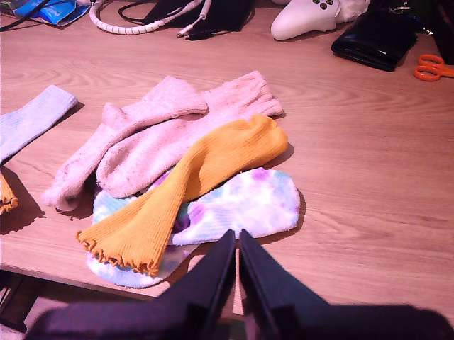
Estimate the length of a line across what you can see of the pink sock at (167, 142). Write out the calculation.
Real size ≈ 22.2 cm
Edges: (98, 181), (268, 88)
Apparent size = sqrt((268 - 98)^2 + (181 - 88)^2) = 194 px
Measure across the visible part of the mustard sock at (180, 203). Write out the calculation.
Real size ≈ 20.8 cm
Edges: (106, 260), (280, 128)
Apparent size = sqrt((280 - 106)^2 + (260 - 128)^2) = 218 px
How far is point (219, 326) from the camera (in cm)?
8.9
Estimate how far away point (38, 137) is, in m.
0.408
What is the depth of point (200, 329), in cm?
6.5
